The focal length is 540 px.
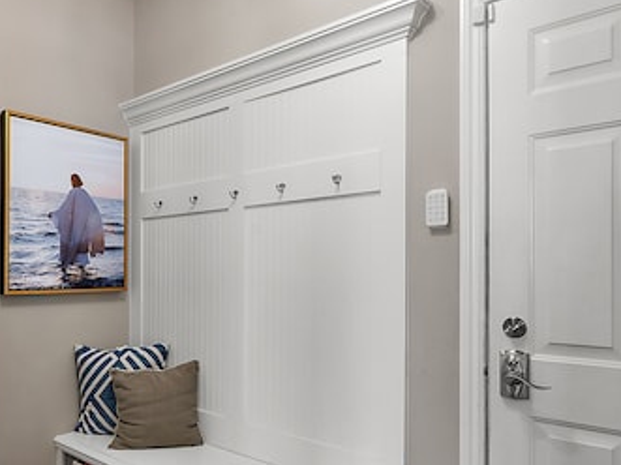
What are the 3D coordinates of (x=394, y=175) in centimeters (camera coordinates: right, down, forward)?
(27, -18, 191)

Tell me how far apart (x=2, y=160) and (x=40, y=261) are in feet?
1.53

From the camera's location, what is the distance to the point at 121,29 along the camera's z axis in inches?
110

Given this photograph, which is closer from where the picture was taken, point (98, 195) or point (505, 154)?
point (505, 154)

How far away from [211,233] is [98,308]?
2.41ft

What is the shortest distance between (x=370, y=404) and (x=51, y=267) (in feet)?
5.01

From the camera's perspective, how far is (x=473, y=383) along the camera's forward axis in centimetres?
172

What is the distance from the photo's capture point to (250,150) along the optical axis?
2.28 meters

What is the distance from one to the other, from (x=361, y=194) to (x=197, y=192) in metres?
0.82

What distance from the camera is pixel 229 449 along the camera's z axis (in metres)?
2.23

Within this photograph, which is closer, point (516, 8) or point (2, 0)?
point (516, 8)

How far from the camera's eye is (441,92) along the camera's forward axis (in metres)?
1.86

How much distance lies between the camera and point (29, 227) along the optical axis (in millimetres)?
2255

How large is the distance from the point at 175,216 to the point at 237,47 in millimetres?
797

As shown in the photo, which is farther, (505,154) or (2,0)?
(2,0)

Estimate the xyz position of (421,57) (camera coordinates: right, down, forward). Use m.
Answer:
(0.34, -0.56, 1.91)

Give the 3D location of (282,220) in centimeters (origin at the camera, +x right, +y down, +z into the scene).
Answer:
(-12, -4, 216)

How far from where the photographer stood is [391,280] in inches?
74.5

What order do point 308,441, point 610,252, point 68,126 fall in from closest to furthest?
point 610,252, point 308,441, point 68,126

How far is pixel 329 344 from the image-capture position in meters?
2.00

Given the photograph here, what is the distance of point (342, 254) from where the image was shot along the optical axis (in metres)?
2.00

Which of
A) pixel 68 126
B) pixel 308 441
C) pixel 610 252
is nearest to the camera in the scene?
pixel 610 252

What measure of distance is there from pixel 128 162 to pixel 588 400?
7.18 ft
